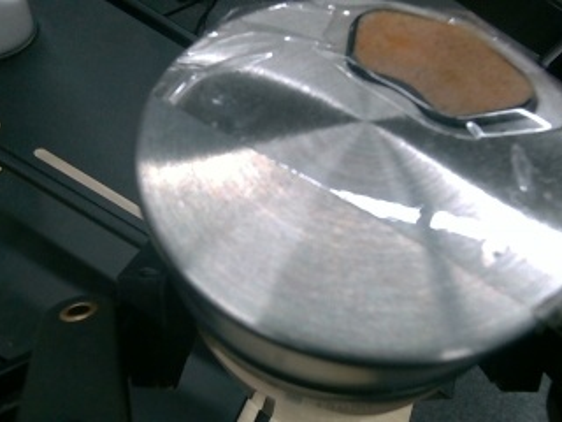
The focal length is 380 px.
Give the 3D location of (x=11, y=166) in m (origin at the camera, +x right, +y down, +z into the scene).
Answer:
(-0.357, -0.059, 0.506)

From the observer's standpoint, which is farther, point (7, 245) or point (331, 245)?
point (7, 245)

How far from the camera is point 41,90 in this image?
0.552m

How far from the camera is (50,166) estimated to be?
51.5 centimetres

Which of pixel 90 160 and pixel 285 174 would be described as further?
pixel 90 160

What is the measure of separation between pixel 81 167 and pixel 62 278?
149 millimetres

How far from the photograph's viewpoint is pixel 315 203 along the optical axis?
0.063 meters

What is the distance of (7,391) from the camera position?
6.8cm

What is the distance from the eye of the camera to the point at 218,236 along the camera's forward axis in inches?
2.38

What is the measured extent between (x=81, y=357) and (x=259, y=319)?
0.095 feet

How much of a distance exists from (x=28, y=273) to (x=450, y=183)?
0.522 m

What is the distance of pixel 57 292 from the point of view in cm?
45.8

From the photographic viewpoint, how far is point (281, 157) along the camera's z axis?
0.066 meters

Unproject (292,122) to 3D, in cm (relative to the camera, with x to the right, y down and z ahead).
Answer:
(0.2, -1.6, 6.8)

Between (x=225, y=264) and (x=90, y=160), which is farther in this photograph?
(x=90, y=160)

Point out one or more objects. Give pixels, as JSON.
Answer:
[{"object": "jar", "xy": [373, 211]}]

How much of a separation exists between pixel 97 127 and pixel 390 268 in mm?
579

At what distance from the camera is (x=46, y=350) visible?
0.061 m
